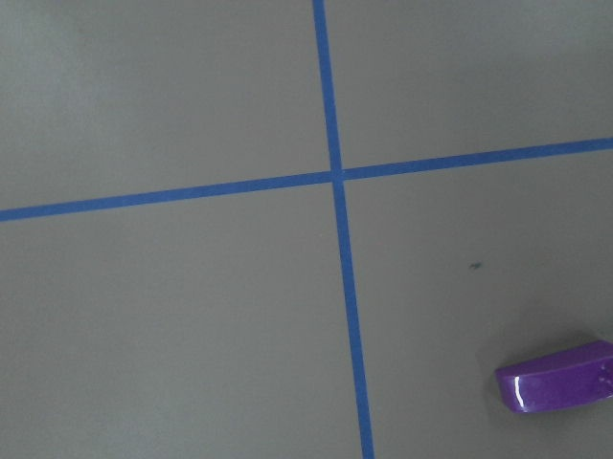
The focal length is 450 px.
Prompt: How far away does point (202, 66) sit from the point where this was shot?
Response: 396 mm

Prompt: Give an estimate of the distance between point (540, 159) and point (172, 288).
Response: 342 mm

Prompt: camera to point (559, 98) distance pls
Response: 393 mm

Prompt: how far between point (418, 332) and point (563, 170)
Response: 191 mm

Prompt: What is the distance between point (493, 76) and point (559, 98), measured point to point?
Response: 61 mm

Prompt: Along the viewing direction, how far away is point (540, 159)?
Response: 391 mm

